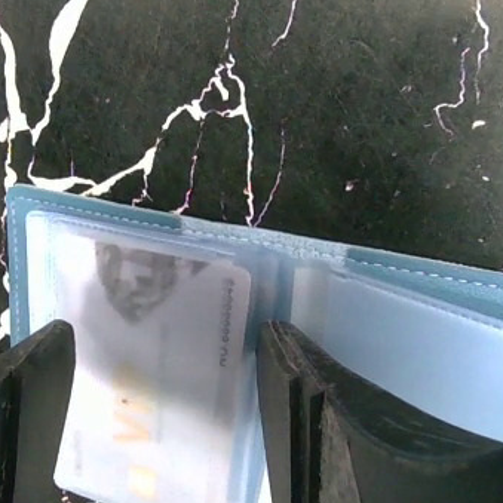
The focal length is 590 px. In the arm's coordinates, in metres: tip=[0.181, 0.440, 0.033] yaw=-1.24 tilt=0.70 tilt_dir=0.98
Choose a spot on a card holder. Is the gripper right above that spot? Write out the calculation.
Card holder: at (494, 352)
Going straight down, the gripper lands at: (176, 322)
Gap right in the image ≈ 0.075 m
Gap up in the image ≈ 0.006 m (measured in the arm's xy plane; from this camera angle, the point appears below the landing spot)
Image right, in the arm's axes = (cos(yaw), sin(yaw)) = (cos(-1.24), sin(-1.24)) = (0.325, -0.946)
Image up, in the arm's axes = (-sin(yaw), cos(yaw)) = (0.946, 0.325)
Move = gap right × image right + gap up × image up = 0.075 × (0.325, -0.946) + 0.006 × (0.946, 0.325) = (0.030, -0.069) m
Target = tip + move = (0.181, 0.440) + (0.030, -0.069) = (0.211, 0.371) m
Length of the move = √(0.030² + (-0.069)²) = 0.075 m
Lined up (within 0.02 m)? 0.075 ≥ 0.02, so no
